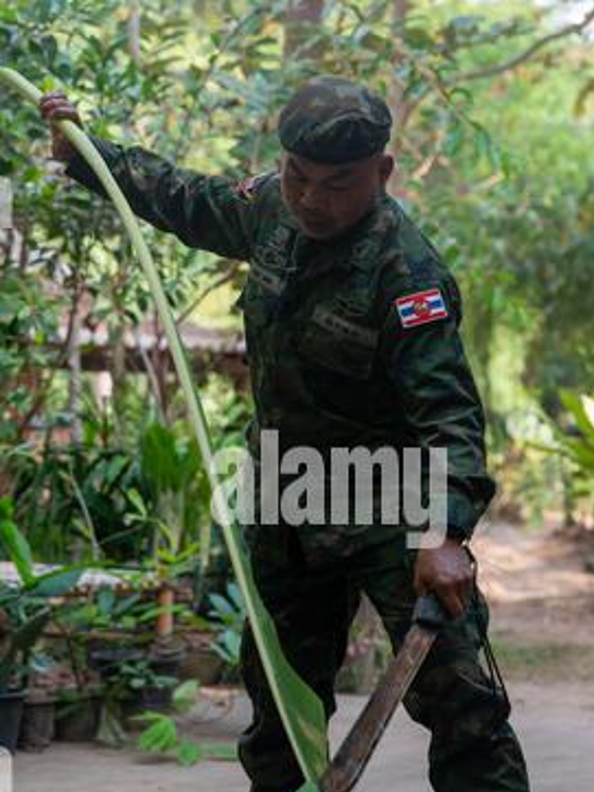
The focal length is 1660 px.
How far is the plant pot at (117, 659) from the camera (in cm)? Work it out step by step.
Edge pixels: (88, 660), (147, 660)
Real size ≈ 21.4 cm
Size in the image = 147 − 88 = 59 px
Distance = focal length × real size / size in the image = 1660 × 21.4 / 59 = 602.1 cm
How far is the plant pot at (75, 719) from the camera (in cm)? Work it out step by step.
Edge pixels: (79, 698), (79, 743)
Real size ≈ 16.2 cm
Size in the image = 743 − 698 = 45 px
Distance = focal length × real size / size in the image = 1660 × 16.2 / 45 = 597.6 cm
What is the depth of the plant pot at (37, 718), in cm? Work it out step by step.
Edge pixels: (42, 692), (34, 751)
Real size ≈ 20.7 cm
Size in the image = √((42 − 34)² + (751 − 692)²) = 60 px
Distance = focal length × real size / size in the image = 1660 × 20.7 / 60 = 572.7 cm
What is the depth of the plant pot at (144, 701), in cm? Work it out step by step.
Edge pixels: (122, 704), (171, 697)
Real size ≈ 18.5 cm
Size in the image = √((171 − 122)² + (704 − 697)²) = 49 px
Distance = focal length × real size / size in the image = 1660 × 18.5 / 49 = 626.7 cm
